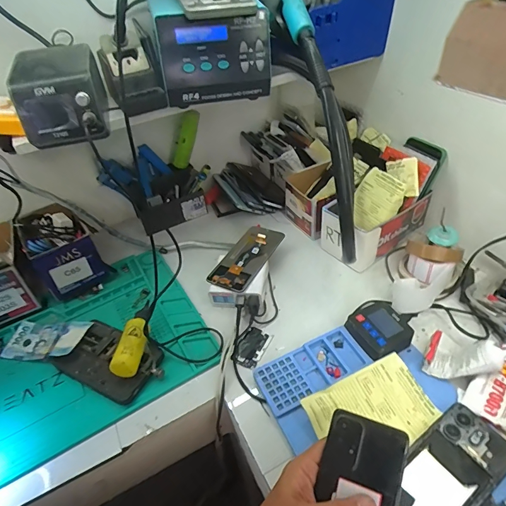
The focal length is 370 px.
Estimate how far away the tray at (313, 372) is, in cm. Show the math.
Opposite edges: (262, 395), (355, 341)
Physical size ≈ 14.8 cm
Apparent size = √((355 − 262)² + (395 − 341)²) = 108 px
Depth = focal length × physical size ÷ apparent size = 370 × 14.8 ÷ 108 = 50.7 cm
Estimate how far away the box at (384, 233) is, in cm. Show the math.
Opposite edges: (321, 234), (423, 224)
Physical size ≈ 18.1 cm
Apparent size = √((423 − 321)² + (234 − 224)²) = 102 px
Depth = focal length × physical size ÷ apparent size = 370 × 18.1 ÷ 102 = 65.7 cm
